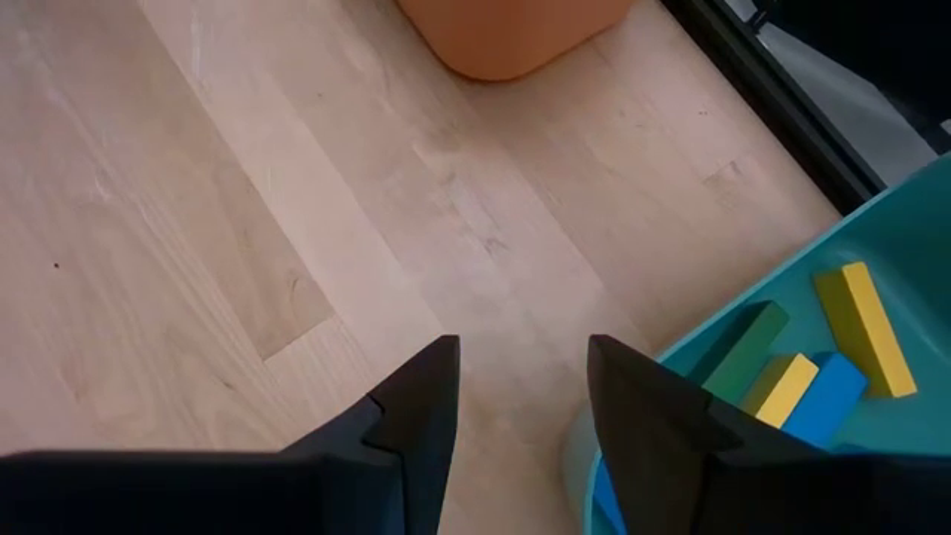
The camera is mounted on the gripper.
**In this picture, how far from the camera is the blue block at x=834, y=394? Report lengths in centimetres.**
26.3 centimetres

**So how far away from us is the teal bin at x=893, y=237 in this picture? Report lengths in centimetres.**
27.4 centimetres

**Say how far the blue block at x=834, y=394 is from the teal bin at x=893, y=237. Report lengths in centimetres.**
9.8 centimetres

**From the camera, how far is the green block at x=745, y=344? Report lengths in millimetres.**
258 millimetres

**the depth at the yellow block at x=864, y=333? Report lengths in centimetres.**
26.7 centimetres

